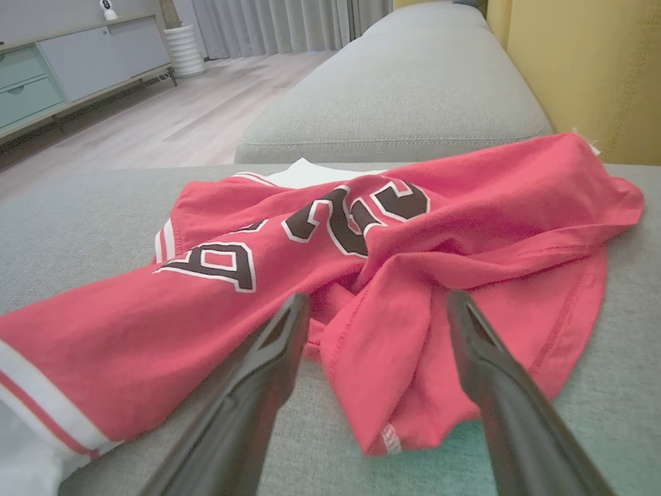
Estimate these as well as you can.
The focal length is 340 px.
the surface at column 626, row 387 distance to camera:
0.133 metres.
the surface at column 81, row 295 distance to camera:
0.191 metres.
the surface at column 76, row 355 distance to camera:
0.168 metres.
